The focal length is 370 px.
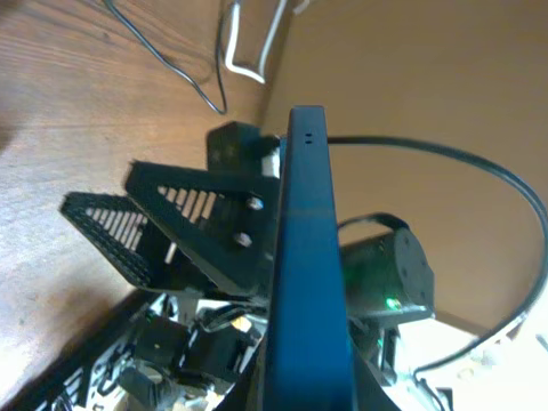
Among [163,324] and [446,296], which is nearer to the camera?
[163,324]

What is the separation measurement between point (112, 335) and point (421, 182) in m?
0.715

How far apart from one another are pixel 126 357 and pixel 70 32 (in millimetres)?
373

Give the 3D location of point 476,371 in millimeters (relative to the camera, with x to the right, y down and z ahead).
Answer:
(1605, 1319, 2776)

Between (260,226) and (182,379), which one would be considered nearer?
(260,226)

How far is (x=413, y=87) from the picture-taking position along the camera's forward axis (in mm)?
827

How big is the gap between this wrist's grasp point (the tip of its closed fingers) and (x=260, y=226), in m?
0.110

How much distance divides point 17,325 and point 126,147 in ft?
0.582

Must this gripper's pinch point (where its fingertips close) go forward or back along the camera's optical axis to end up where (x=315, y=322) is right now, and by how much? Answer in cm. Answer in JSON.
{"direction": "back", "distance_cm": 1.9}

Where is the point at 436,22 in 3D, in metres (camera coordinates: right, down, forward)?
(0.363, -0.410, 0.792)

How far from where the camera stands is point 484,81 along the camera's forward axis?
0.792 meters

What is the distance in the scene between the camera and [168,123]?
0.450 meters

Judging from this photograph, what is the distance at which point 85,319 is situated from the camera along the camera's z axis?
418mm

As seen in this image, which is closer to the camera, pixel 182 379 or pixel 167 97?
pixel 167 97

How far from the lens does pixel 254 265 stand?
0.193 m

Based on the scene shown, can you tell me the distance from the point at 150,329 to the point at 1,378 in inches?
7.31

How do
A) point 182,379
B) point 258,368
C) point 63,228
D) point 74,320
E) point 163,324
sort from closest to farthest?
point 258,368
point 63,228
point 74,320
point 182,379
point 163,324

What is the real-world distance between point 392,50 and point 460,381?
2.930 m

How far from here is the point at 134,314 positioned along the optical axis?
495 millimetres

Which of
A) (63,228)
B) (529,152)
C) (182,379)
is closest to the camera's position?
(63,228)

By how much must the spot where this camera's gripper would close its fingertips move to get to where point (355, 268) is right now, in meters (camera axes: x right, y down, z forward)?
(0.049, 0.010, 0.159)

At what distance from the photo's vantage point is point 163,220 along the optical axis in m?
0.179

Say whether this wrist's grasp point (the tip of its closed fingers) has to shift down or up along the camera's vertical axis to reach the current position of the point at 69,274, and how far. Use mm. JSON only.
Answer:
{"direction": "down", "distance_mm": 30}

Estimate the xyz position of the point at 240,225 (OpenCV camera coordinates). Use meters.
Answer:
(-0.017, 0.011, 0.200)

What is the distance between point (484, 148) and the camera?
0.819 m

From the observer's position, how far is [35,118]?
0.263 metres

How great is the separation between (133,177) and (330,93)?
0.771m
